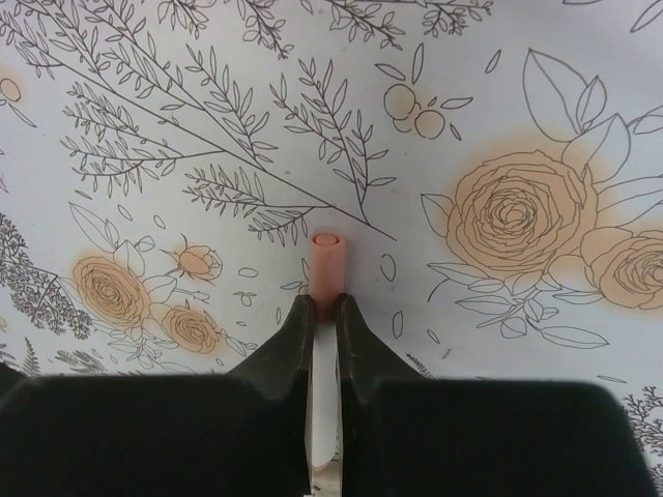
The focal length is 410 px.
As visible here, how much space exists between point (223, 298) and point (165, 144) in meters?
0.07

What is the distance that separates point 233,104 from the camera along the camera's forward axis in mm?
127

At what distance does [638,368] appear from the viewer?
0.440ft

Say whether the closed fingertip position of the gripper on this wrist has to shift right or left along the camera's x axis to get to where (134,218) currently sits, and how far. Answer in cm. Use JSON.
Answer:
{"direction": "left", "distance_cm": 7.7}

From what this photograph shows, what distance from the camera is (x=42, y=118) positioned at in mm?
148

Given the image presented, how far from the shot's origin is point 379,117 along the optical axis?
0.12 meters

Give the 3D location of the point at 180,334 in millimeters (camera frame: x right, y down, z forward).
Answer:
(-70, 38, 187)

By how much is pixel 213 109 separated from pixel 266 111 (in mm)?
18

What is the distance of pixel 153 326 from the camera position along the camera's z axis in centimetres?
18.9

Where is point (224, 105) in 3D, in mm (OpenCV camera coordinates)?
(-34, -47, 128)

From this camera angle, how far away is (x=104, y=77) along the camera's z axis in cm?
13.4

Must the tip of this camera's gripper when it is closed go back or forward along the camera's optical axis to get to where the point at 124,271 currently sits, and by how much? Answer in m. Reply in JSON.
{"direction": "forward", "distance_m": 0.027}

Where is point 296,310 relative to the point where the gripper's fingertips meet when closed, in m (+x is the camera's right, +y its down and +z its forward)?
(-0.009, -0.002, -0.024)

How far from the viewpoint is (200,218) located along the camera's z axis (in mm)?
152

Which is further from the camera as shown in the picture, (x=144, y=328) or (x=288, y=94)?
(x=144, y=328)

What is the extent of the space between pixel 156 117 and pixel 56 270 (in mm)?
103

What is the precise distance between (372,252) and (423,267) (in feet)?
0.06

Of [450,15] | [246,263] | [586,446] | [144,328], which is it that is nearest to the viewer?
[586,446]

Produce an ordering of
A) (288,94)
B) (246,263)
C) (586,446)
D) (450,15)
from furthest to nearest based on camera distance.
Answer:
(246,263) > (288,94) > (450,15) > (586,446)

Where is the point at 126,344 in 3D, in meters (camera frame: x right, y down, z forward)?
(-0.102, 0.046, 0.202)

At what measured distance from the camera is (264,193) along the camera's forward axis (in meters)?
0.14

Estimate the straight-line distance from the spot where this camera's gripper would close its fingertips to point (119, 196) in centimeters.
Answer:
9.1

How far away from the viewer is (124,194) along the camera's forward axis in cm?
15.6

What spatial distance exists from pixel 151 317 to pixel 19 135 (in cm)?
9.0

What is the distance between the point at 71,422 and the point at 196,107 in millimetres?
118

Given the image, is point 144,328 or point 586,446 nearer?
point 586,446
